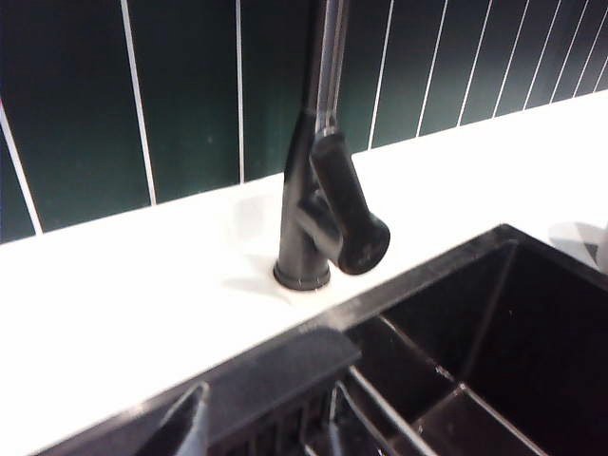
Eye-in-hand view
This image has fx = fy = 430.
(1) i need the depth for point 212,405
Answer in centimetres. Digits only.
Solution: 25.1
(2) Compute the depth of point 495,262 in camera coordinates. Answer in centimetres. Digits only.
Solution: 42.6
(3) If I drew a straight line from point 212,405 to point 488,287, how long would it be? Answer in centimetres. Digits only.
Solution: 30.9
